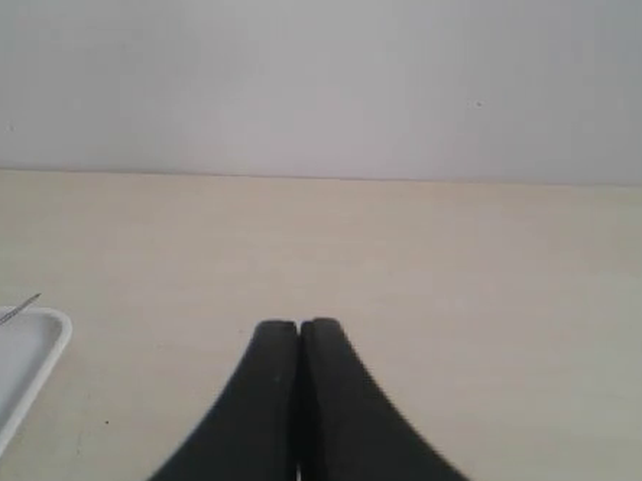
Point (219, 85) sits 26 inches from the camera.
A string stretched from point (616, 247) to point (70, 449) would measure 18 inches.
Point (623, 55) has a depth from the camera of 25 inches.
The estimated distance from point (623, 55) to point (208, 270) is 16 inches.
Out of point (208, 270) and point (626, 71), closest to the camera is point (208, 270).
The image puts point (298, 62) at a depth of 26 inches.
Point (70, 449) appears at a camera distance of 16 inches.
